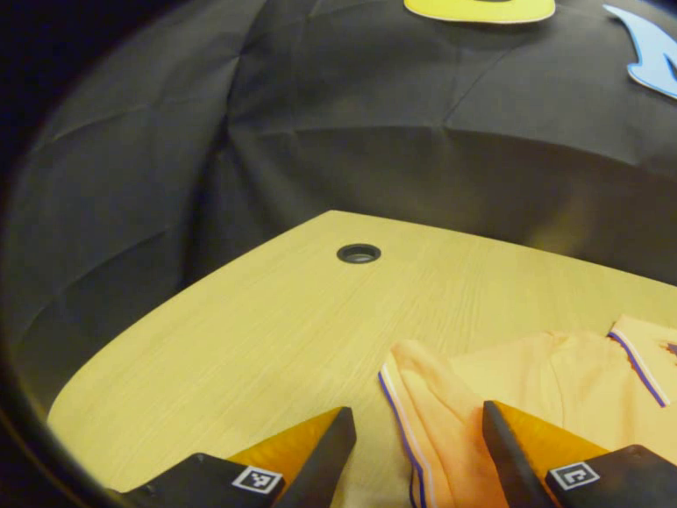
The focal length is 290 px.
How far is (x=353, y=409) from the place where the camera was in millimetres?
145

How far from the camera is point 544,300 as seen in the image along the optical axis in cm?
22.2

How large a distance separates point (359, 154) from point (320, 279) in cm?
32.8

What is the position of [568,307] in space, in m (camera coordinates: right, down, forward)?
(0.227, 0.058, 0.206)

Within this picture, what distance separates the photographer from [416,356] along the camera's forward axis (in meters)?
0.17

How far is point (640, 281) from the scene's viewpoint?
22.6cm

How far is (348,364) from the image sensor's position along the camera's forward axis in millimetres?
178

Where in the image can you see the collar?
(667,361)

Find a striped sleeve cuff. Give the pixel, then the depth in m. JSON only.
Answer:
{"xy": [409, 440], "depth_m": 0.119}

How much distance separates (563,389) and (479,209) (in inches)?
13.86

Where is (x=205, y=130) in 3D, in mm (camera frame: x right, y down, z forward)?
(-419, -409, 686)

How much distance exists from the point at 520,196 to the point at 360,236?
0.26 m

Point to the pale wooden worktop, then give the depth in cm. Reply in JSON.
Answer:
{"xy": [252, 334], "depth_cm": 21.3}

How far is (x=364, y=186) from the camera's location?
522 mm

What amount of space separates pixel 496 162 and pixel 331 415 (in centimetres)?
43.0

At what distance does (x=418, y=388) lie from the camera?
151 mm

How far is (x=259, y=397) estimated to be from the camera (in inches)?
6.10

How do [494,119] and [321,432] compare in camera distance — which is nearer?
[321,432]

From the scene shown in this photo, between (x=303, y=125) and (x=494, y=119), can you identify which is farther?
(x=303, y=125)

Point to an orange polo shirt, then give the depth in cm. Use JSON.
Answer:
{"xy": [584, 387], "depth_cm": 11.8}

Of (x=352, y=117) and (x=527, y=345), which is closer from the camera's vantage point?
(x=527, y=345)
